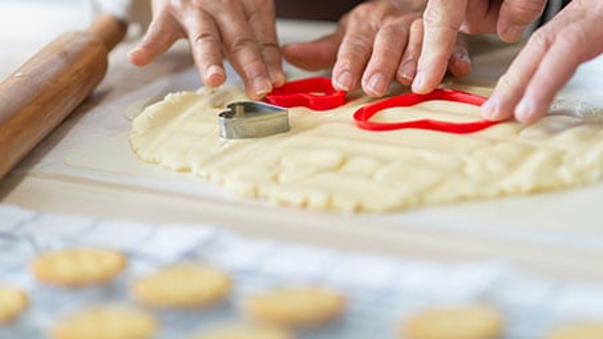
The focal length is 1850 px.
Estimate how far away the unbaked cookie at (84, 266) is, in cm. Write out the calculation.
Edges: (31, 269), (126, 263)
Real size across the line of sight: about 5.0 cm
Size in pixels = sqrt((126 - 31)^2 + (269 - 263)^2) = 95 px
Depth = focal length * real size / size in pixels = 1850 * 5.0 / 95 = 97.4 cm
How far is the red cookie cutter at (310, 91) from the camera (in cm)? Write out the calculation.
Edges: (263, 97), (347, 97)
Real size across the line of sight: about 5.7 cm
Size in pixels = 347 - 263 = 84 px
Depth = focal length * real size / size in pixels = 1850 * 5.7 / 84 = 125.5 cm
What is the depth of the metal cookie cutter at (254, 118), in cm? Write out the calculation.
Edges: (219, 122), (289, 116)
Real size across the line of sight: about 4.4 cm
Size in pixels = sqrt((289 - 219)^2 + (122 - 116)^2) = 70 px
Depth = focal length * real size / size in pixels = 1850 * 4.4 / 70 = 116.3 cm
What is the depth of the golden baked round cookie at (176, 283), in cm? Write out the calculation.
Edges: (133, 285), (231, 285)
Real size across the line of sight: about 5.0 cm
Size in pixels = 231 - 133 = 98 px
Depth = focal length * real size / size in pixels = 1850 * 5.0 / 98 = 94.4 cm
